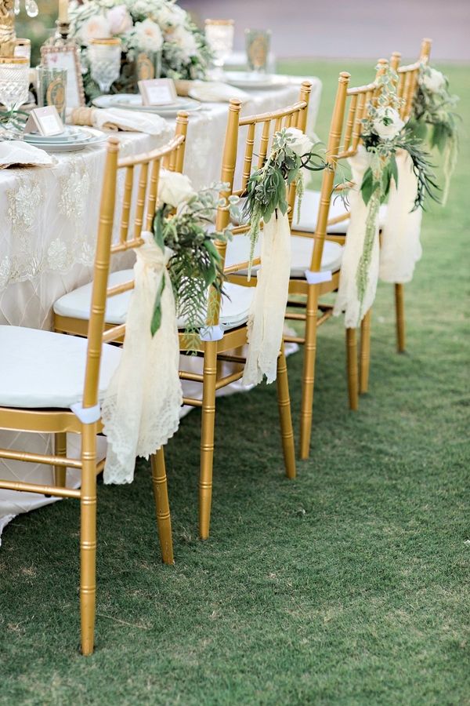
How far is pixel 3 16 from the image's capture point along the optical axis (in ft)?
12.7

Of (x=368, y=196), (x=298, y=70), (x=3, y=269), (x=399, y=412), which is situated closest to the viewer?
(x=3, y=269)

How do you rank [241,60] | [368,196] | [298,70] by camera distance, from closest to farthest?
[368,196] < [241,60] < [298,70]

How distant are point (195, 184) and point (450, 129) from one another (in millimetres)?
996

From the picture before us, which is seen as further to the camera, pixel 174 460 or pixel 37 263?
pixel 174 460

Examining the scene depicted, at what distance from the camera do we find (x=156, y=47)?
464 centimetres

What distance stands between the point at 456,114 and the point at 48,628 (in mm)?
2550

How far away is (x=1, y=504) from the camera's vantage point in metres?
3.73

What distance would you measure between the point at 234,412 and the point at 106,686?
2.17 m

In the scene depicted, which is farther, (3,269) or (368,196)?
(368,196)

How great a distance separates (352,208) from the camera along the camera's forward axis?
451 cm

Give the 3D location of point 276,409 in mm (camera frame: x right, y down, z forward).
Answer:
(139, 188, 5021)

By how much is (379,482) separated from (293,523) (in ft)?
1.50

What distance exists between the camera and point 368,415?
5012 millimetres

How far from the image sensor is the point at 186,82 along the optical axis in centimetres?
491

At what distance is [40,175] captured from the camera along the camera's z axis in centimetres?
337

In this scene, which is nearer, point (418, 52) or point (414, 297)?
point (414, 297)

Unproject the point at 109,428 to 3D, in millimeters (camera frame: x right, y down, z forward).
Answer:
(-237, 143, 2860)

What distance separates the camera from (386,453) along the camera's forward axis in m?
4.57

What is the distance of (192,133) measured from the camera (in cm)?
447

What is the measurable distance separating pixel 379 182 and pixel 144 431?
147 cm

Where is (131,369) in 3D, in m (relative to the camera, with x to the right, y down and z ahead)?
(-0.19, 0.03, 2.83)

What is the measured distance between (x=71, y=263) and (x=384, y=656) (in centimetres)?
123
